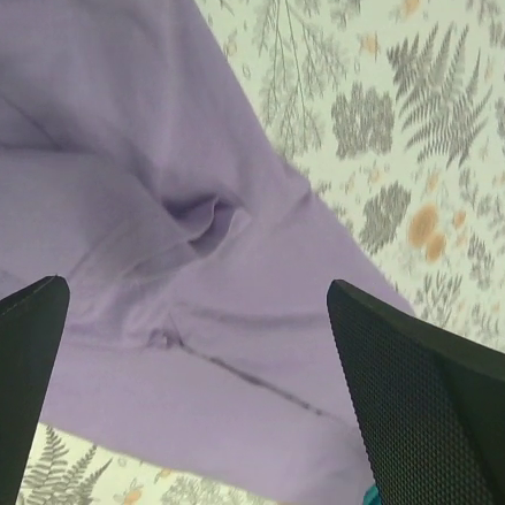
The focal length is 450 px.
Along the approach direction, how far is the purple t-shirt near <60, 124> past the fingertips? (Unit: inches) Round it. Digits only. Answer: 4
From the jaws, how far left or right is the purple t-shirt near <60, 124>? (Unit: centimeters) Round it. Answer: left: 7
